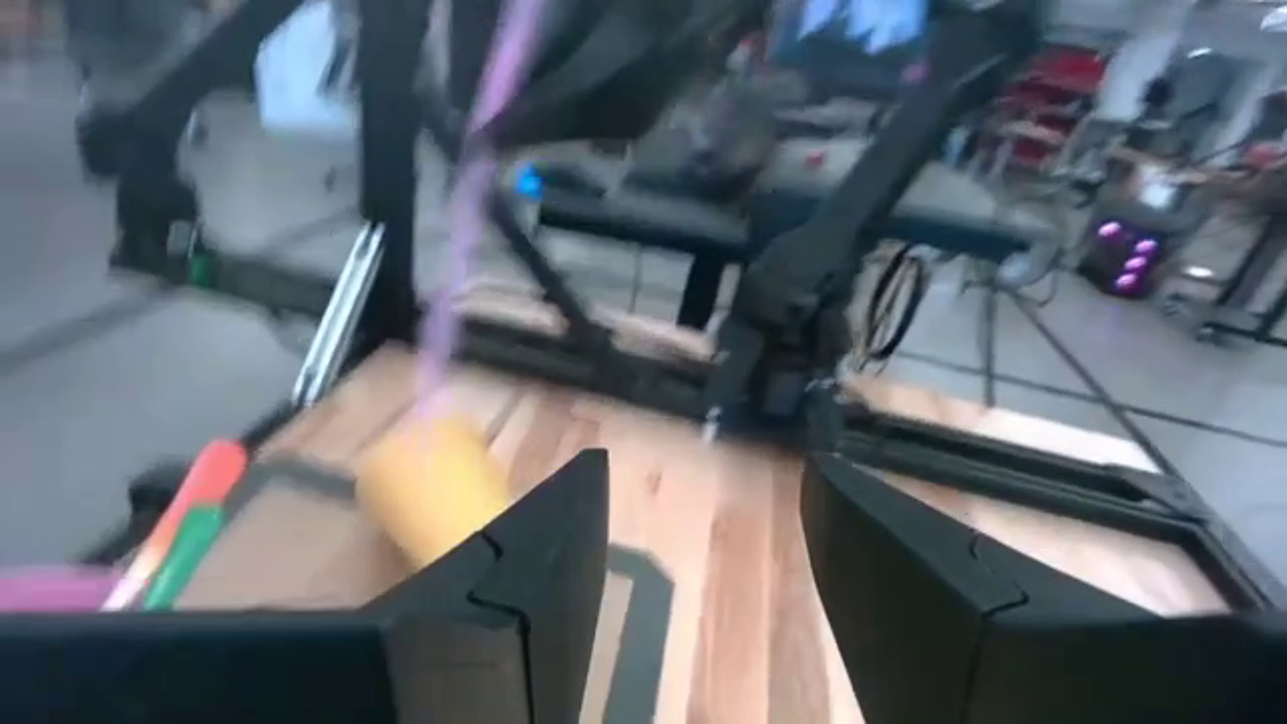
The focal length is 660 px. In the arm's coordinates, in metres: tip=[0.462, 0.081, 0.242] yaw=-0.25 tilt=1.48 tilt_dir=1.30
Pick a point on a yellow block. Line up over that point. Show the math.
Yellow block: at (429, 485)
Spot straight below the gripper: below the image
Offset right in the image ≈ -0.101 m
Offset up in the image ≈ 0.203 m
Image right, in the arm's axes = (cos(yaw), sin(yaw)) = (cos(-0.25), sin(-0.25)) = (0.969, -0.247)
Image up, in the arm's axes = (-sin(yaw), cos(yaw)) = (0.247, 0.969)
Move = offset right * image right + offset up * image up = -0.101 * (0.969, -0.247) + 0.203 * (0.247, 0.969) = (-0.048, 0.222) m
Goal = tip + move = (0.462, 0.081) + (-0.048, 0.222) = (0.414, 0.303) m
Distance to move = sqrt((-0.048)^2 + 0.222^2) = 0.227 m
Lined up to begin with (within 0.02 m)? 0.227 >= 0.02, so no
